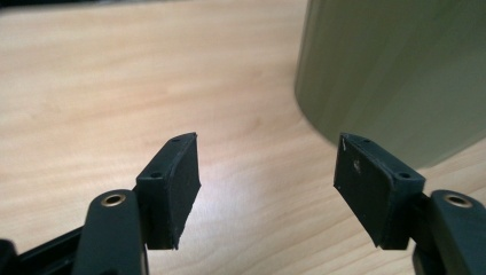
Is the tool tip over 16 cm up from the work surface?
no
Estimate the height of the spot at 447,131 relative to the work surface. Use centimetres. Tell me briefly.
Its height is 5.5 cm.
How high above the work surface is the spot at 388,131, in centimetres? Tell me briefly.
Its height is 4.2 cm.
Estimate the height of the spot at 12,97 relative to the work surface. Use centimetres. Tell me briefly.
Its height is 0.0 cm.
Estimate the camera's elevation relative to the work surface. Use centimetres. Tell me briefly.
It's 17.1 cm up.
